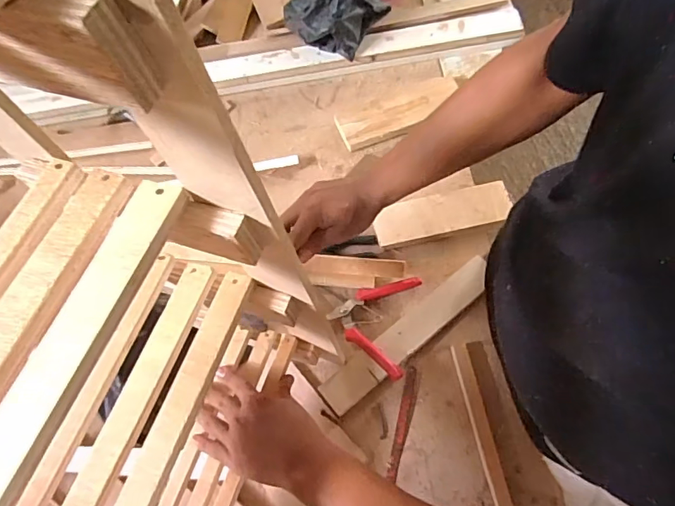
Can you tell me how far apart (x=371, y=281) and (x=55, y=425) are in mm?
499

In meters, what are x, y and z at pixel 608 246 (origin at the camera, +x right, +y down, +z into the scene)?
(0.203, -0.005, 0.362)

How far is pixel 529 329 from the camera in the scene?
0.47 meters

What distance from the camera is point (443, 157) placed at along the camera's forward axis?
54.2 centimetres

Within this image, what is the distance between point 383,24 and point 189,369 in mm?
760

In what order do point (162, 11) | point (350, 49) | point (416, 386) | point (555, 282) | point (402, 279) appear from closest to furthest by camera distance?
1. point (162, 11)
2. point (555, 282)
3. point (416, 386)
4. point (402, 279)
5. point (350, 49)

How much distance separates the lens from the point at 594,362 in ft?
1.22

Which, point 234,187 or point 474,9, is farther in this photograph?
point 474,9

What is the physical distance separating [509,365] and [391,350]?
0.18 m

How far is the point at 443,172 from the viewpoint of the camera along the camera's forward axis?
560 mm

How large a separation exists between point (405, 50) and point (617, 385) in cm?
73.2

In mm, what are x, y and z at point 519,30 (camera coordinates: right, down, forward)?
(330, -404, 878)

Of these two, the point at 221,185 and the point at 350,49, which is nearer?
the point at 221,185

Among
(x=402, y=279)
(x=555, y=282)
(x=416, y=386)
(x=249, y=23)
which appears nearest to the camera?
(x=555, y=282)

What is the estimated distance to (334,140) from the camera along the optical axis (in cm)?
85.2

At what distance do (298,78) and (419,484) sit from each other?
2.358ft

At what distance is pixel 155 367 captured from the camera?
42.1 centimetres

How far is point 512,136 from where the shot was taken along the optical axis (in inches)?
20.21

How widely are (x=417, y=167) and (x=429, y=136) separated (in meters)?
0.04

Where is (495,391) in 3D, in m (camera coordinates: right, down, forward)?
(0.212, 0.187, 0.648)

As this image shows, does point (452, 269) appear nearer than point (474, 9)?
Yes

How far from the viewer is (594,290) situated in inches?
15.00

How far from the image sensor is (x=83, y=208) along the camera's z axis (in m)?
0.32
